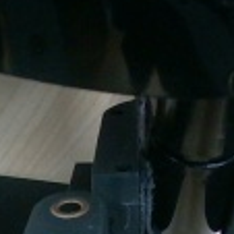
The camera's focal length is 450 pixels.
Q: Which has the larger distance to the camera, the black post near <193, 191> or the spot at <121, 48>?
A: black post near <193, 191>
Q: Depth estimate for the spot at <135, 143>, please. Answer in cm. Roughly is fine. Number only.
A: 9
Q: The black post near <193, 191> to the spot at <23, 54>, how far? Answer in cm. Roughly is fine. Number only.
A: 4
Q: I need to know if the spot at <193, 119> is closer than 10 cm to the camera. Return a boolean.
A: True
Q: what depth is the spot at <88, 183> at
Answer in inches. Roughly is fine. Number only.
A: 4
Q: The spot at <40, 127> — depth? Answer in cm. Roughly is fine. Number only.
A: 17
